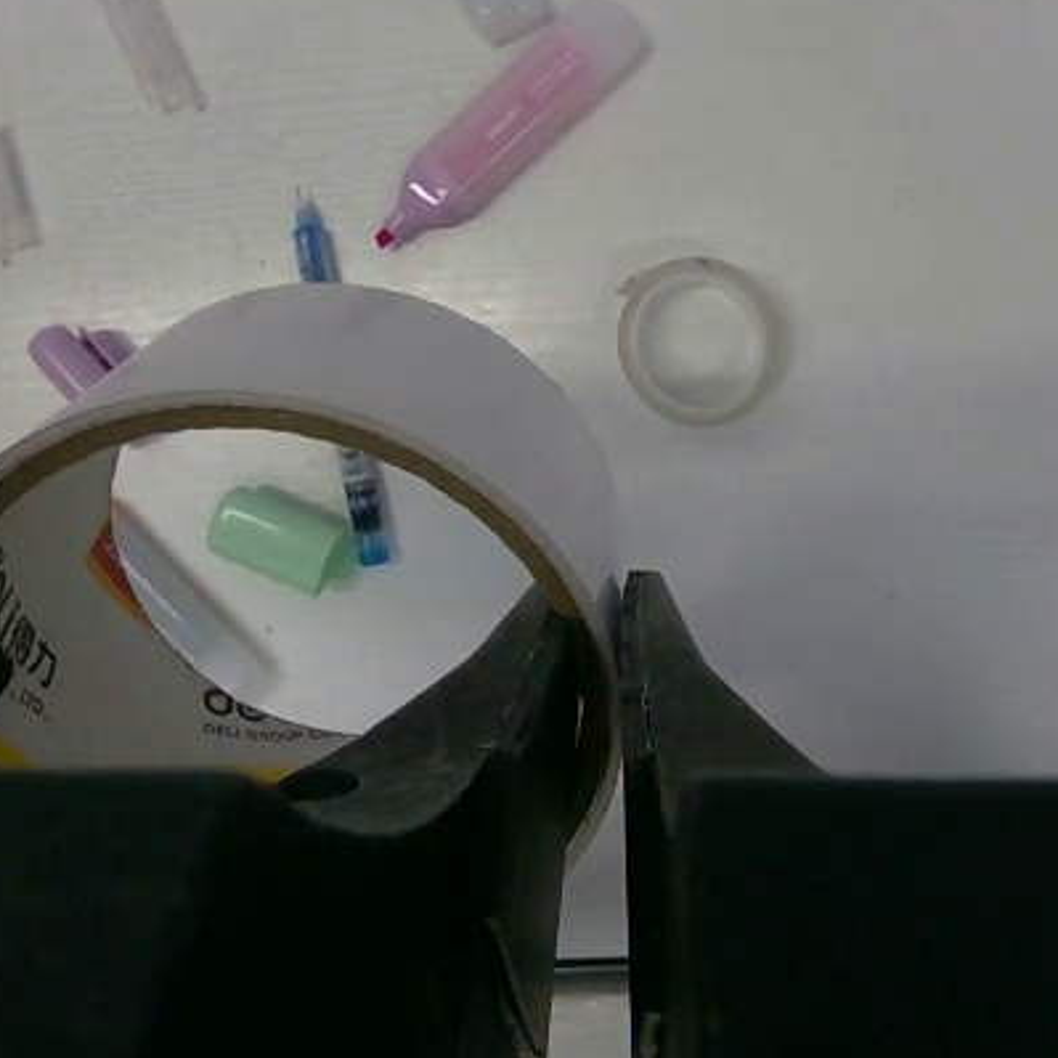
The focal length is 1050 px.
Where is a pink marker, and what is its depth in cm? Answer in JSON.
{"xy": [560, 75], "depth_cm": 31.9}
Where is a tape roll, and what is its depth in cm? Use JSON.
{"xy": [380, 372], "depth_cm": 12.3}
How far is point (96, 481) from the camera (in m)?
0.146
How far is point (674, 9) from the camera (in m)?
0.326
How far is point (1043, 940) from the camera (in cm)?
3.1
